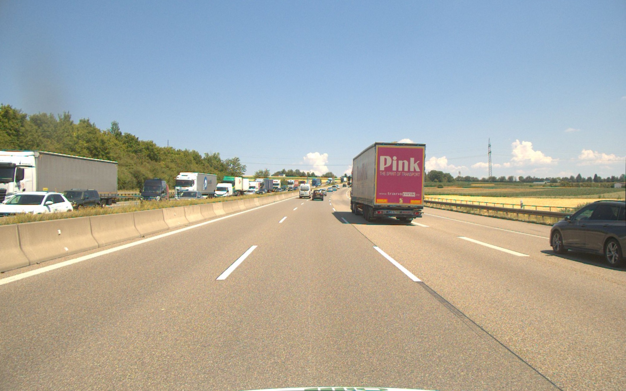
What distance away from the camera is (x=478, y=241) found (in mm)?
17711

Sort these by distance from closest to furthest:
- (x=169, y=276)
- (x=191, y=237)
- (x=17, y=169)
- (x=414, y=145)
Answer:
(x=169, y=276) < (x=191, y=237) < (x=414, y=145) < (x=17, y=169)

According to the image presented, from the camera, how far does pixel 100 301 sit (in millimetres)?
7366

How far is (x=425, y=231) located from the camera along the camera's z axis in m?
22.2

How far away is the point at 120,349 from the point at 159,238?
12710 millimetres

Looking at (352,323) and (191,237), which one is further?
(191,237)

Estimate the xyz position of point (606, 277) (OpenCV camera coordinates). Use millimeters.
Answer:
(5577, 1577, 10181)

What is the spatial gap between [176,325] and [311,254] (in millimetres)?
7429

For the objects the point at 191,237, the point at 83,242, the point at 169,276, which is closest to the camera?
the point at 169,276

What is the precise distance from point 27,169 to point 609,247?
1303 inches

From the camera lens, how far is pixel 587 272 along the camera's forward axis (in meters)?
10.9

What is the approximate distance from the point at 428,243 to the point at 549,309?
9.84 metres

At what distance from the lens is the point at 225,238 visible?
17574 millimetres

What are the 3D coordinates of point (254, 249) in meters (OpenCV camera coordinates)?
(-1.77, 1.50, 14.59)

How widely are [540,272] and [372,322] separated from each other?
5.85 metres

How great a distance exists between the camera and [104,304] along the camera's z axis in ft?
24.0

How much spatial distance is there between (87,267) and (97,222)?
4353 mm

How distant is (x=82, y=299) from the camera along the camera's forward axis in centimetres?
755

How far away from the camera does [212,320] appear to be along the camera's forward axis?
6.34 metres

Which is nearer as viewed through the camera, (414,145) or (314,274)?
(314,274)

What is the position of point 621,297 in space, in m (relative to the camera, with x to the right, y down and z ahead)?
(4.72, 1.57, 8.18)

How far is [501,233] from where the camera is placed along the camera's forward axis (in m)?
22.1

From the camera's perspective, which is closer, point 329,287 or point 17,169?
point 329,287
